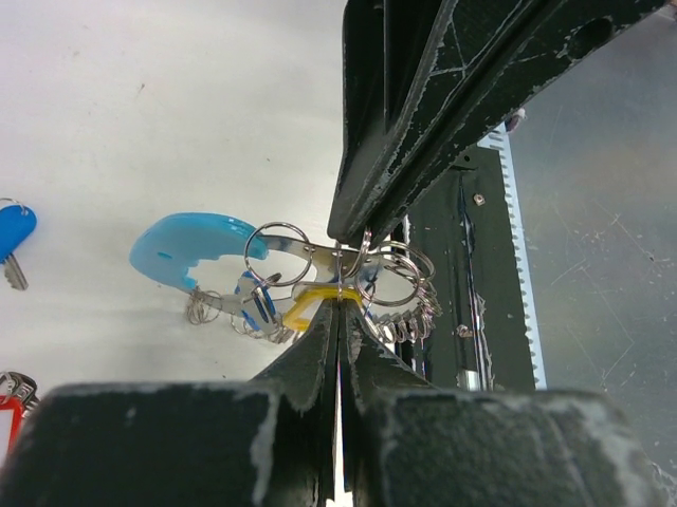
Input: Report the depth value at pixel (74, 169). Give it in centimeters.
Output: approx. 27.7 centimeters
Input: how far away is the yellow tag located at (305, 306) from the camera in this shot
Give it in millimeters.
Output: approx. 143 millimeters
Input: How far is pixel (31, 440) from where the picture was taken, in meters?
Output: approx. 0.031 meters
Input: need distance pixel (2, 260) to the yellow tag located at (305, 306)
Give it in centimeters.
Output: approx. 21.7 centimeters
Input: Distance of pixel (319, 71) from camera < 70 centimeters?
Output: yes
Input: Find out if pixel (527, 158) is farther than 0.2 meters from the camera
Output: yes
